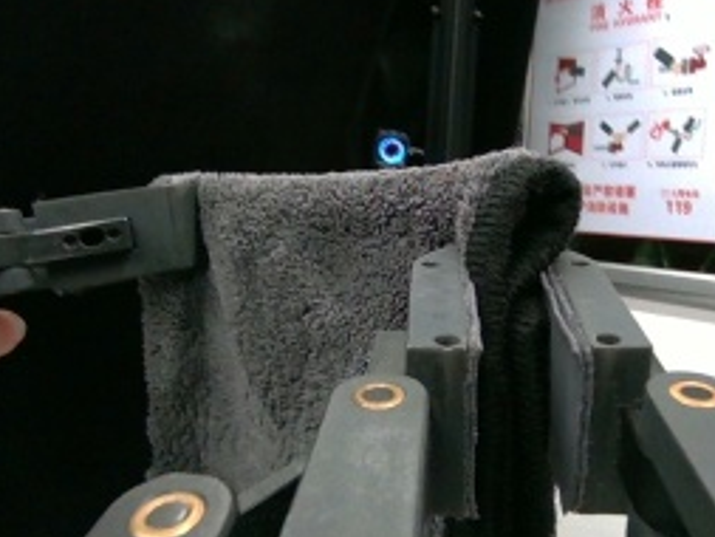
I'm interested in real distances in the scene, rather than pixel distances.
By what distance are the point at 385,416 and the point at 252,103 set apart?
3.920 ft

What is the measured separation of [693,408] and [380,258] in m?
0.08

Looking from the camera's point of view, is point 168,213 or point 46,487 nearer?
point 168,213

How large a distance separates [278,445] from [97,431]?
43.62 inches

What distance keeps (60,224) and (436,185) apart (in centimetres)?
10.8

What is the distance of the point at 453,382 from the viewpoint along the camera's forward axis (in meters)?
0.07

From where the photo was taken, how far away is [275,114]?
4.030ft

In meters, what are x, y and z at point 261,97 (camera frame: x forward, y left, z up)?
(1.204, 0.178, 0.327)

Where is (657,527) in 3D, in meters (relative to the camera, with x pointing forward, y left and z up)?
(0.065, -0.033, -0.029)

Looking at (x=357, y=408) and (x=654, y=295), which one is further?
(x=654, y=295)

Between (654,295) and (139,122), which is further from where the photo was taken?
(654,295)

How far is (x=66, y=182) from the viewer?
1.04m

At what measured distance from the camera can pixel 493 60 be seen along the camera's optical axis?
1.33m

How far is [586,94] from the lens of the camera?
4.413 feet

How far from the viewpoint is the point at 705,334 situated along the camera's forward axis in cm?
116.9

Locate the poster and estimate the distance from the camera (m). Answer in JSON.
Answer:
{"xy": [637, 91], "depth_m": 1.250}

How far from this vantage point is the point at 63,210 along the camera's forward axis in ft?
0.57

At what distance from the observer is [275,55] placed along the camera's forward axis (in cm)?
119.9
